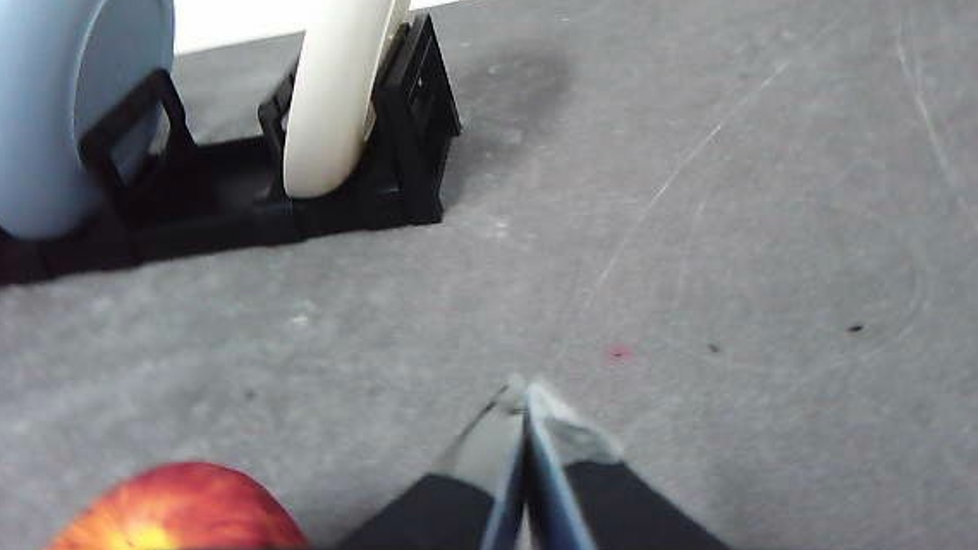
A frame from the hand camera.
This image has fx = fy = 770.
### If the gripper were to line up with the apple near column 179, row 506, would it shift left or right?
left

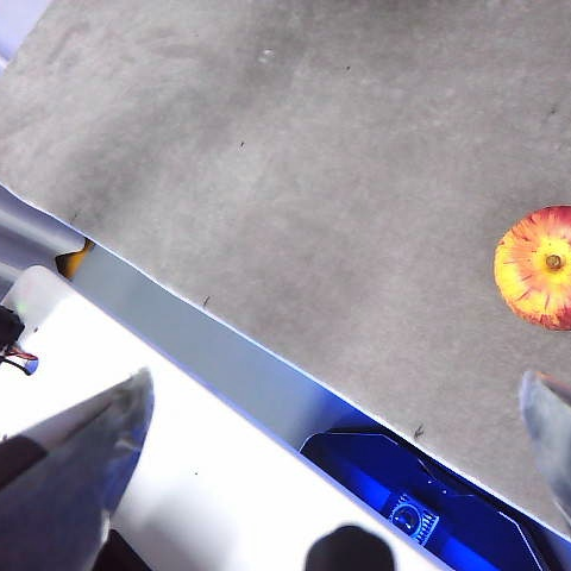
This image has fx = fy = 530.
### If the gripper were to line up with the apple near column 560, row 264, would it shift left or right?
right

